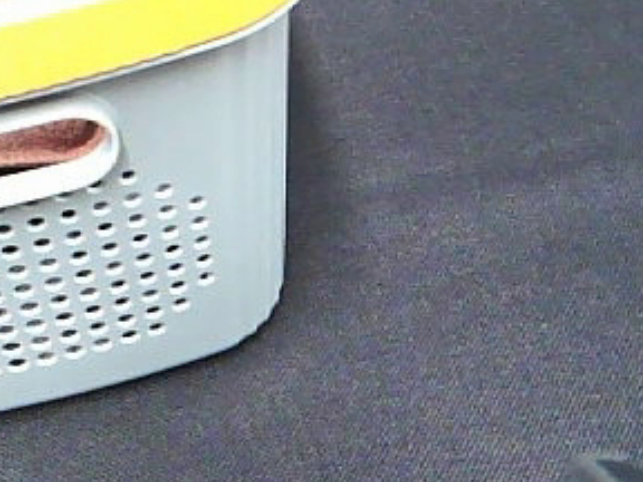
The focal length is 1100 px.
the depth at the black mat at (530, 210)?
49.0 centimeters
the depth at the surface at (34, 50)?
27.8 centimeters
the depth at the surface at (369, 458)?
40.9 centimeters
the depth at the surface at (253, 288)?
41.6 centimeters
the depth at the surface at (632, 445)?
41.5 centimeters
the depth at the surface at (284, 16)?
33.6 centimeters
